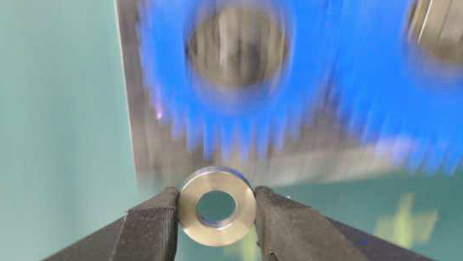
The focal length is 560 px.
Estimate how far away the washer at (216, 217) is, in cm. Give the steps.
Real size: about 2.3 cm
Endpoints: (216, 166), (216, 245)
Apparent size = 245 - 166 = 79 px
Depth = focal length * real size / apparent size = 560 * 2.3 / 79 = 16.3 cm
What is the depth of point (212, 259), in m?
0.272
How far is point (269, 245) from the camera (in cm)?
13.5
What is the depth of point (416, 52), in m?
0.184
